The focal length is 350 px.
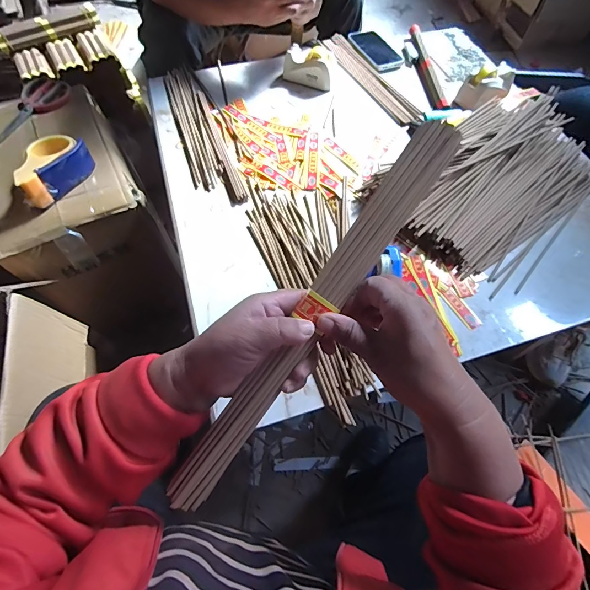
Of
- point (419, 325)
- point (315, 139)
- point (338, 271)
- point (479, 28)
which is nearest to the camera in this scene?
point (419, 325)

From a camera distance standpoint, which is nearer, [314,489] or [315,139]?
[315,139]

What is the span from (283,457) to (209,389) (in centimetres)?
62.6

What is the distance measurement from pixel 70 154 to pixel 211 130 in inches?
10.22

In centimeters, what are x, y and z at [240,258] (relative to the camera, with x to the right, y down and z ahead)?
(-8.7, -5.8, 56.8)

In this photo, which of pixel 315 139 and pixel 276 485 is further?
pixel 276 485

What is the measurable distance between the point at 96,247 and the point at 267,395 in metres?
0.583

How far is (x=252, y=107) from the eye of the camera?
746 mm

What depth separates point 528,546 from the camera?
213 millimetres

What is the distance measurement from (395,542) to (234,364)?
29.9 cm

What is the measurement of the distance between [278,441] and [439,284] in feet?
1.775

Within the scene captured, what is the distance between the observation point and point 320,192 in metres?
0.632

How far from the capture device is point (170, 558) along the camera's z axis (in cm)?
24.5

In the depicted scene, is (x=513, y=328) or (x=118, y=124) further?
(x=118, y=124)

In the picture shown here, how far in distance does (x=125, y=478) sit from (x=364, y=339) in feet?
0.702

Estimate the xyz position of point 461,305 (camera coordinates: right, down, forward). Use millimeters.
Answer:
(248, 15, 528)

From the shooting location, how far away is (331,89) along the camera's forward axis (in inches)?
30.23

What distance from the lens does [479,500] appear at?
0.227 meters

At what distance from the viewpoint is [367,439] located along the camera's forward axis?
83.3cm

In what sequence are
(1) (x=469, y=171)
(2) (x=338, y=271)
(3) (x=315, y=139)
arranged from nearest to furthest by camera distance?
(2) (x=338, y=271) < (1) (x=469, y=171) < (3) (x=315, y=139)

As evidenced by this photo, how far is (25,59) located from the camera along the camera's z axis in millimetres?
1063

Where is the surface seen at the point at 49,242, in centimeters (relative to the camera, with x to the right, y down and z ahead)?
(-44.6, -9.6, 64.4)

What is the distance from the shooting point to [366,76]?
78.7cm
